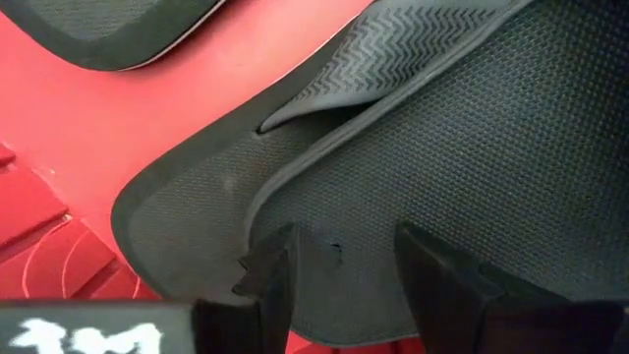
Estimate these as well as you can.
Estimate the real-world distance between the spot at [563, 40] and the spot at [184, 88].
5.3in.

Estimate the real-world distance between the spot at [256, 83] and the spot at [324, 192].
2.2in.

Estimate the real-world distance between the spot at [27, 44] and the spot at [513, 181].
7.5in.

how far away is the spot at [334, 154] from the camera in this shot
4.3in.

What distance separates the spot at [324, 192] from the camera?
4.5in.

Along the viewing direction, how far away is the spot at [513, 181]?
4.1in.

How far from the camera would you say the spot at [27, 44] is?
5.0in.

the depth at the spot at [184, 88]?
5.3in.

